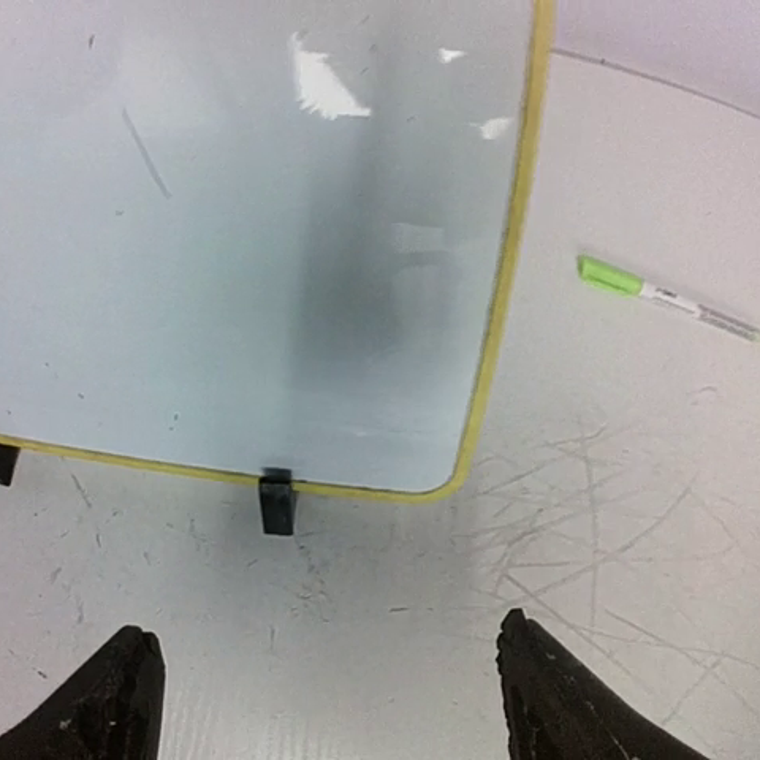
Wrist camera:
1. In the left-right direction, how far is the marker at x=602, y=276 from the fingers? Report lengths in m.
0.17 meters right.
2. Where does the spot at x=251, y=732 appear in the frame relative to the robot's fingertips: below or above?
Below.
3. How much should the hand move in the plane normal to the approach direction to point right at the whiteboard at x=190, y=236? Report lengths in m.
0.05 meters left and 0.05 meters up.
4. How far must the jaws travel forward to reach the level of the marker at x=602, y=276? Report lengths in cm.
About 24 centimeters.
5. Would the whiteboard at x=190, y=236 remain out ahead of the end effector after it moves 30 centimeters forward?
No.
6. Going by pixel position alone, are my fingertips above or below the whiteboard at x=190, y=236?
Below.
